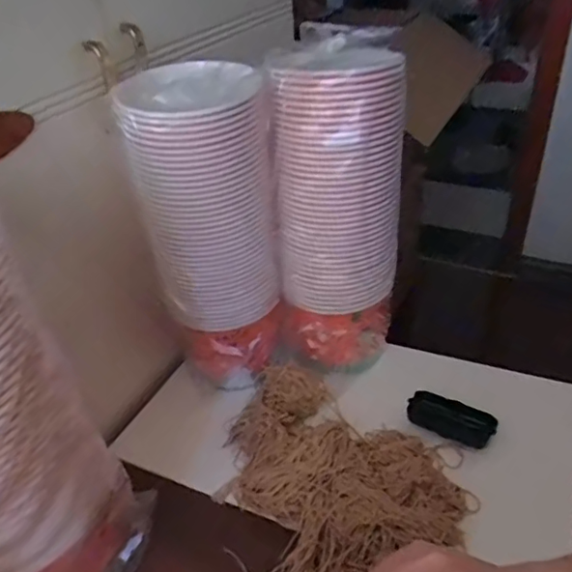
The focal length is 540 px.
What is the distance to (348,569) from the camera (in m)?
0.55

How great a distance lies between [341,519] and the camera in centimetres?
56.8

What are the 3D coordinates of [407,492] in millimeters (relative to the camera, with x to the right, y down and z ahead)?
(132, 224, 589)

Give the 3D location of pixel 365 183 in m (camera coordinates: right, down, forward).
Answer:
(0.092, -0.119, 0.630)

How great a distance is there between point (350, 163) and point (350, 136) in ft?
0.10

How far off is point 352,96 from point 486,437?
46.3cm

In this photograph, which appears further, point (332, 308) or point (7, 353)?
point (332, 308)

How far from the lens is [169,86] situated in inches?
24.22

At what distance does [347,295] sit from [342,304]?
0.050 ft

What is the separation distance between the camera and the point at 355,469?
0.62 meters

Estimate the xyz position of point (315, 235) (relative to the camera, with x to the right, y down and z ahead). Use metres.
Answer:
(0.037, -0.064, 0.684)

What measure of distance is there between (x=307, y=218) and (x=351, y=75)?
6.95 inches

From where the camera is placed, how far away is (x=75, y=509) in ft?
1.56

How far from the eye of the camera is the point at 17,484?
41.8 centimetres

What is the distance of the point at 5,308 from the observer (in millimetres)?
382

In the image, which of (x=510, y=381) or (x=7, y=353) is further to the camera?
(x=510, y=381)

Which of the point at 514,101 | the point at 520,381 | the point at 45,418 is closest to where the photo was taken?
the point at 45,418

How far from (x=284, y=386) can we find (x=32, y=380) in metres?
0.38

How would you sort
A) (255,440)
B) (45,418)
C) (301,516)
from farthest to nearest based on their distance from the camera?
(255,440) > (301,516) > (45,418)

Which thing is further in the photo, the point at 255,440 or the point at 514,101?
the point at 255,440

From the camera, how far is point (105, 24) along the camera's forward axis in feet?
1.98

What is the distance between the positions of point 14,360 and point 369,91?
437 mm

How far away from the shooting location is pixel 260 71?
23.89 inches
